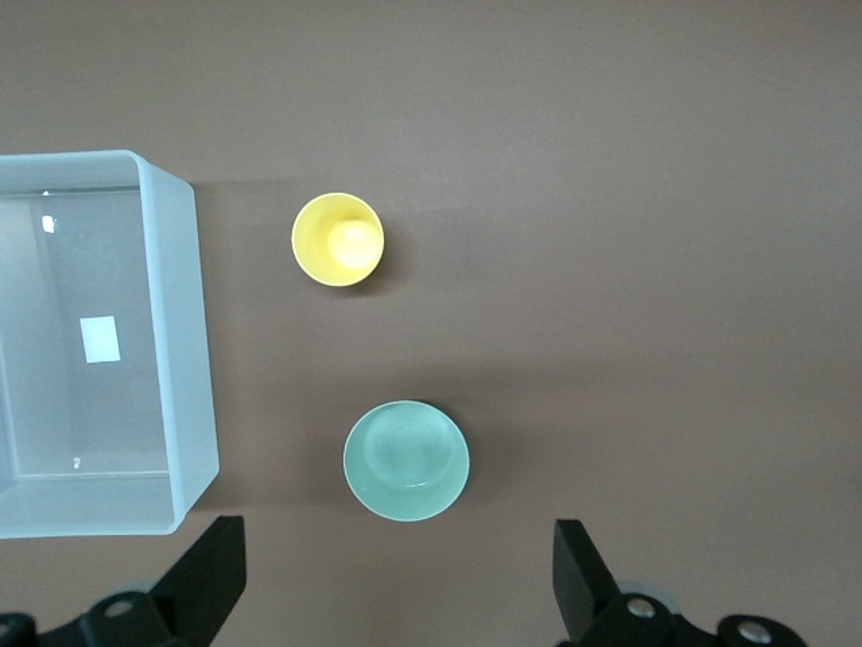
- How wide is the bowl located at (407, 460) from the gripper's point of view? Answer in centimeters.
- The estimated width of the bowl located at (407, 460) is 12.3cm.
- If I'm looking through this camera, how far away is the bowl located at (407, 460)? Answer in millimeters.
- The bowl located at (407, 460) is at a depth of 537mm.
